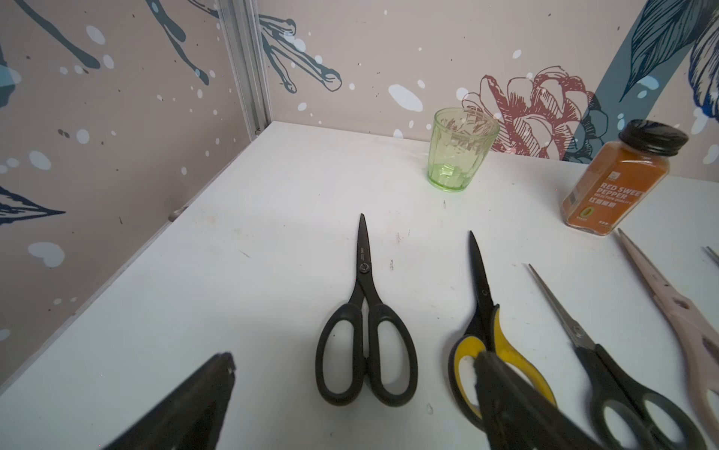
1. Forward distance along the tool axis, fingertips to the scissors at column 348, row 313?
3 in
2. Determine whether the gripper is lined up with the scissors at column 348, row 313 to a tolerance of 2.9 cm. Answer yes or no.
no
